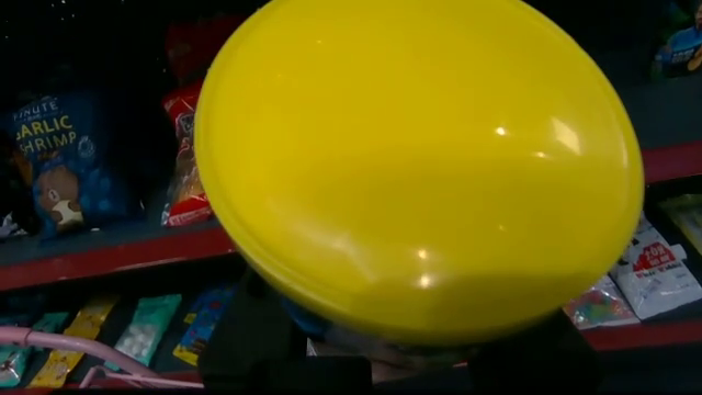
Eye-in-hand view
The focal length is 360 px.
The camera's distance to the surface at (653,35) comes out to 514 mm.
The distance from the surface at (677,303) to the surface at (76,149) is 1108 mm.
From the lens, the surface at (76,149) is about 607 mm away.
From the viewpoint of this photo, the surface at (53,194) is 598 mm away.
